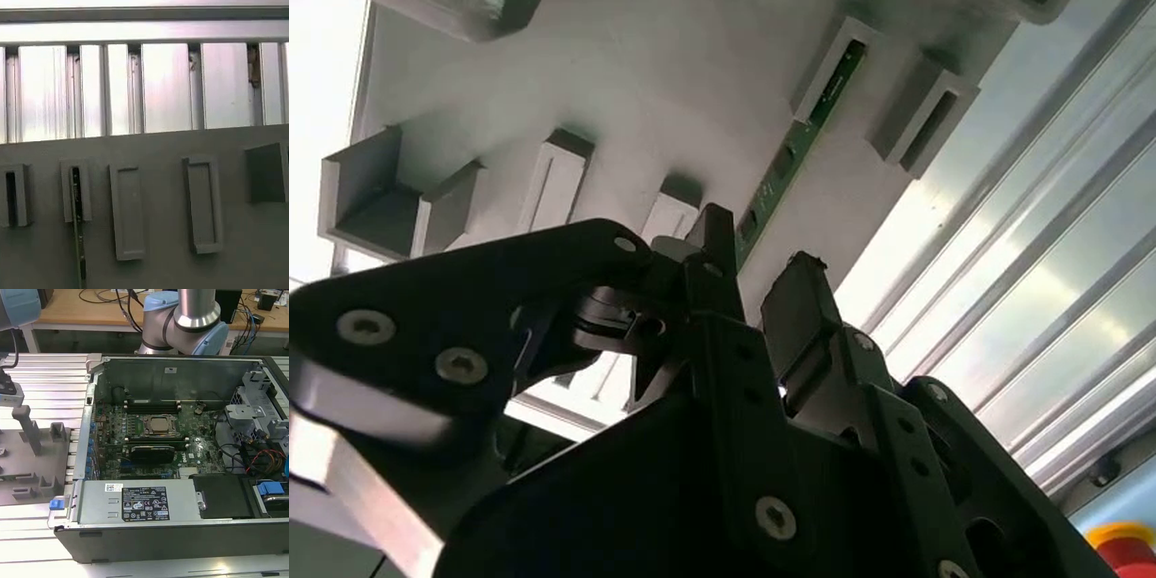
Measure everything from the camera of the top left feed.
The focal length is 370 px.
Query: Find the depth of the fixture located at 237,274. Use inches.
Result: 9.3
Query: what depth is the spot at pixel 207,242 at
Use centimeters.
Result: 22.7
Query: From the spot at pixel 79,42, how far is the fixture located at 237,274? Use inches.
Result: 7.0
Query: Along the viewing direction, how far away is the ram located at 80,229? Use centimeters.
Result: 21.7
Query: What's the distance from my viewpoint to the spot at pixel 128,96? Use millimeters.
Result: 247
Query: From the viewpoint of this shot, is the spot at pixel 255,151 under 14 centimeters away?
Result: No.
